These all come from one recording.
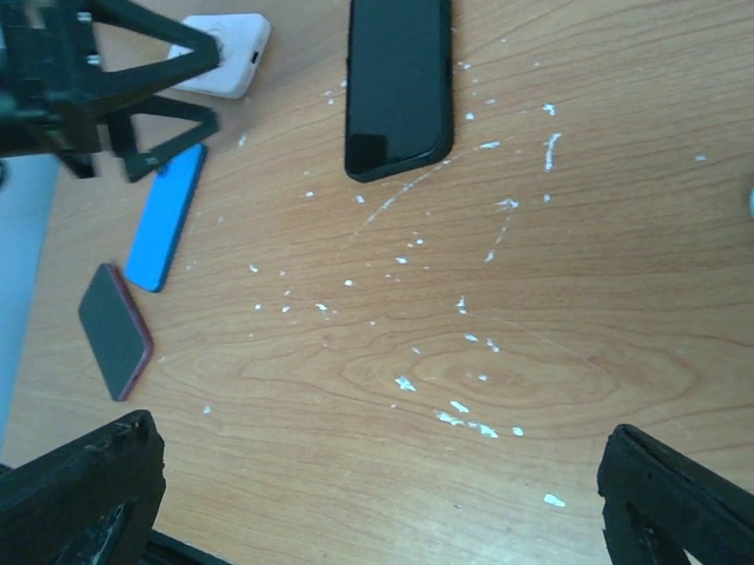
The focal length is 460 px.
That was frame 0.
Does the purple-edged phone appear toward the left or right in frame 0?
Left
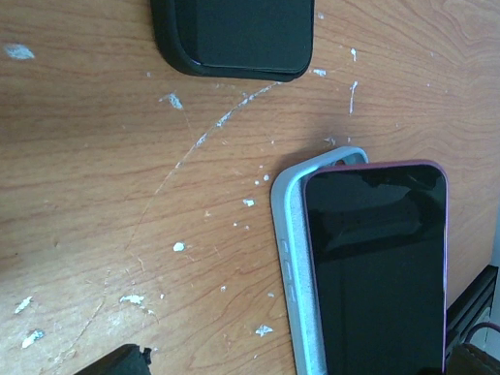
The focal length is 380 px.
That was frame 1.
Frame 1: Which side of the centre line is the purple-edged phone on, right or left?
Right
